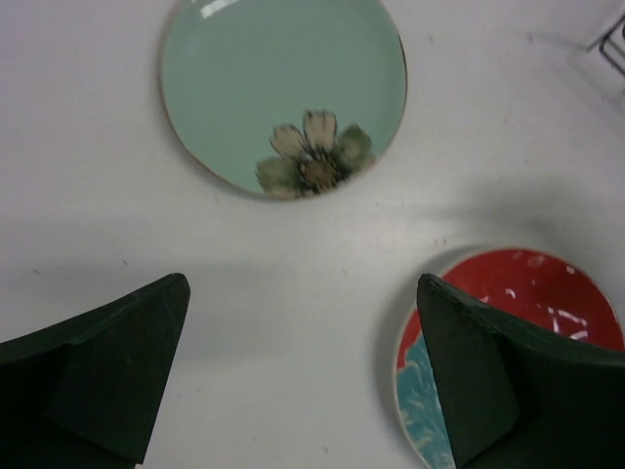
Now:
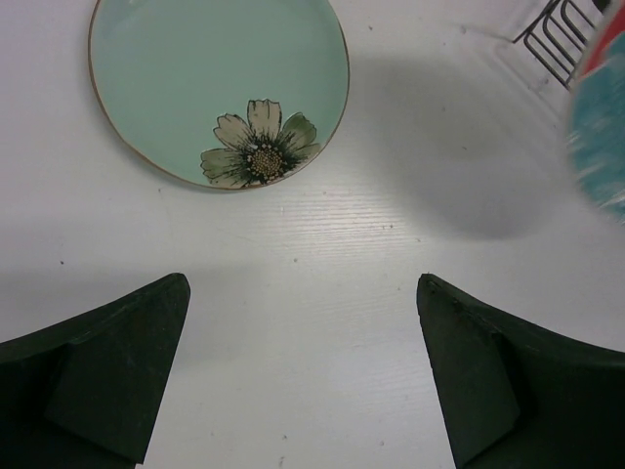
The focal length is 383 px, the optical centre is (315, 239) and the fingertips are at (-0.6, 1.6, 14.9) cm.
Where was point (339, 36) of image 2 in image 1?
[397, 47]
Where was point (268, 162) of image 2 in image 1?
[321, 173]
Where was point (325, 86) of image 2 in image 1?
[382, 97]
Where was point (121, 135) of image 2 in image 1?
[182, 141]
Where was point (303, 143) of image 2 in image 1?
[357, 154]
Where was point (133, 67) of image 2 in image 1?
[197, 78]
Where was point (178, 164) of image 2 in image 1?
[233, 172]
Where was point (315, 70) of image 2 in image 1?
[373, 82]
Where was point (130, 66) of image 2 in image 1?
[194, 77]
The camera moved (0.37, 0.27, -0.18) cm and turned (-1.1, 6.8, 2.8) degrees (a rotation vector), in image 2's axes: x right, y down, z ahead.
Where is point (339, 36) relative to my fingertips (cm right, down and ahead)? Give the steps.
In image 1: (397, 47)
Lens distortion: small
With the camera's turn undone = (397, 47) rotated by (1.1, -6.8, -2.8) degrees = (341, 38)
Shift in x = 341 − 339 = 2 px, too small to triangulate
Depth by eye ≈ 31.6 cm
Right of the camera ≈ 2.0 cm
Down from the camera ≈ -16.9 cm
Offset = (right, down, depth) − fingertips = (2.0, -16.9, 31.6) − (-0.6, 1.6, 14.9) = (2.6, -18.5, 16.7) cm
Would closing now pinch that exact spot? no
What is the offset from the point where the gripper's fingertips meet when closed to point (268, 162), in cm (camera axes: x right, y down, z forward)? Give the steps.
In image 1: (321, 173)
Lens distortion: small
With the camera's turn undone = (321, 173) rotated by (1.1, -6.8, -2.8) degrees = (272, 166)
Shift in x = 272 − 268 = 4 px, too small to triangulate
Depth by eye ≈ 30.7 cm
Right of the camera = (x − centre x) × depth ÷ focal length = (268 − 315) × 30.7 ÷ 383 = -3.8 cm
Down from the camera = (y − centre y) × depth ÷ focal length = (162 − 239) × 30.7 ÷ 383 = -6.2 cm
Offset = (right, down, depth) − fingertips = (-3.8, -6.2, 30.7) − (-0.6, 1.6, 14.9) = (-3.2, -7.8, 15.8) cm
Would closing now pinch that exact spot? no
